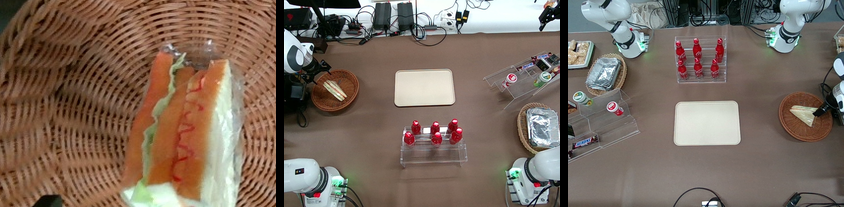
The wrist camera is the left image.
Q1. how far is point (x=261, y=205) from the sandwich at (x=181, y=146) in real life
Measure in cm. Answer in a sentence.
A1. That's roughly 14.2 cm.

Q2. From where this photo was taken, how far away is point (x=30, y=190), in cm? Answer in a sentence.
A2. Point (x=30, y=190) sits about 29.7 cm away.

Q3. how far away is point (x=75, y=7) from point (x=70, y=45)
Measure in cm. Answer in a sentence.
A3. I get 3.4 cm.

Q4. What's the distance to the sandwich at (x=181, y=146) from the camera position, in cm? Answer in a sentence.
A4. That's 19.1 cm.

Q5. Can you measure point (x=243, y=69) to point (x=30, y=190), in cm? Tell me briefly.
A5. Approximately 17.7 cm.

